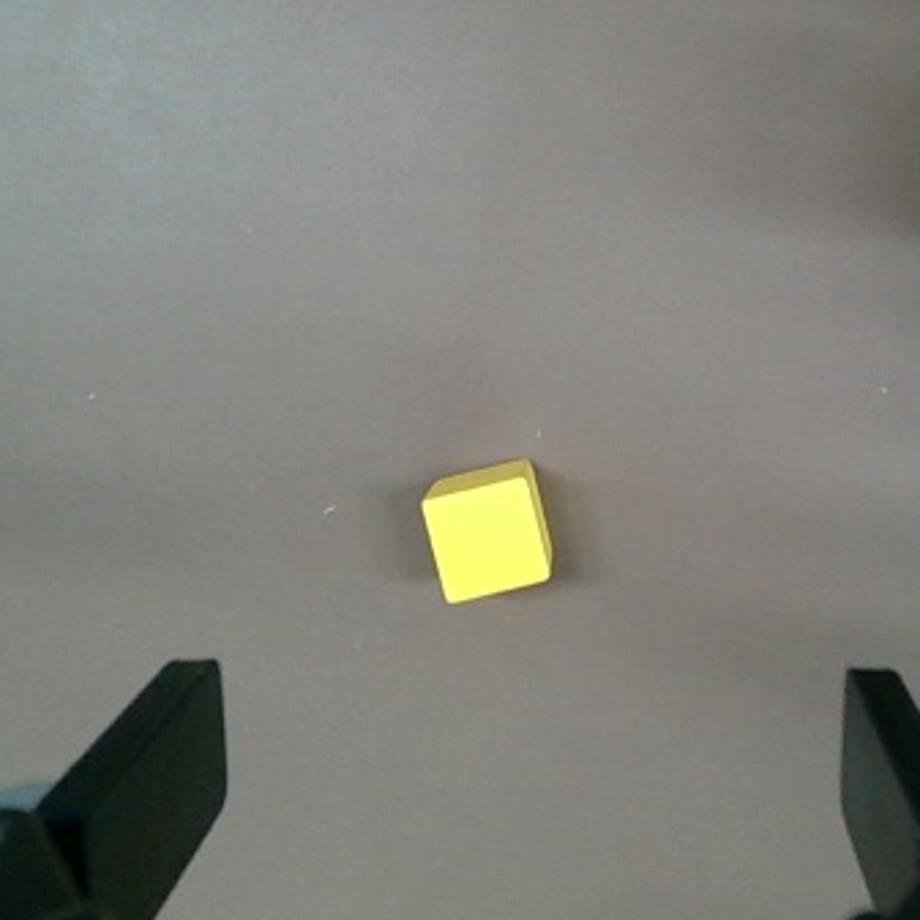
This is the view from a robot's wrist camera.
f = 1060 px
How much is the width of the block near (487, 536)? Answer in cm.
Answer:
5.5 centimetres
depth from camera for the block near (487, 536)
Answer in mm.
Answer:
479 millimetres
